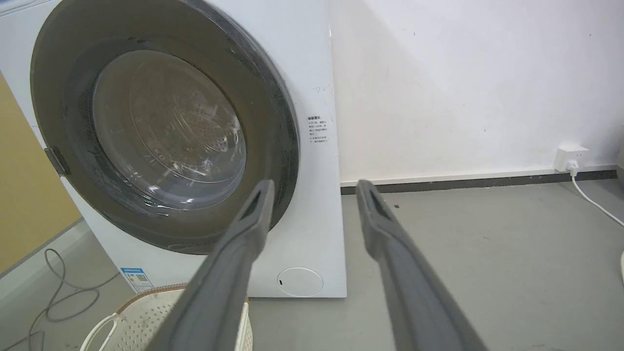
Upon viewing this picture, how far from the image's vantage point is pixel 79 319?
2.180ft

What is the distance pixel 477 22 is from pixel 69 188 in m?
1.176

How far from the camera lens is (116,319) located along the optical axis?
48.5 cm

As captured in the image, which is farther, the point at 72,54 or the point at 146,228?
the point at 146,228

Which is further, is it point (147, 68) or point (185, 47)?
point (147, 68)

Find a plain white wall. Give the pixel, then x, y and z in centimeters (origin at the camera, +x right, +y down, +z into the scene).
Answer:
(463,87), at (52.1, -29.6, 80.7)

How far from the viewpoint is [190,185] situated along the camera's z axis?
0.527 meters

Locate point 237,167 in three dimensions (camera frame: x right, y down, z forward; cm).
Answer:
(-14.8, -1.2, 47.8)

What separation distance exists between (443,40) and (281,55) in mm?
655

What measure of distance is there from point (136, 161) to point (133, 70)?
7.80 inches

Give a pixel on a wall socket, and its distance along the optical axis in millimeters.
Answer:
(570, 157), 845 millimeters

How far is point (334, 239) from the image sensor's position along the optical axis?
51.1 centimetres

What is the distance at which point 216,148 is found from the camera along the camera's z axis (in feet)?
1.573

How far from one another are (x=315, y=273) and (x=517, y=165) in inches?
36.33

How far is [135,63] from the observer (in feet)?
1.270

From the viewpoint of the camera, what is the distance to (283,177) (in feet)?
1.322

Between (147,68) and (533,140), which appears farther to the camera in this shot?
(533,140)

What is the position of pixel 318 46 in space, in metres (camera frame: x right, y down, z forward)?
(0.010, -0.184, 0.343)

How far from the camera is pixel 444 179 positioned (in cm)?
97.3
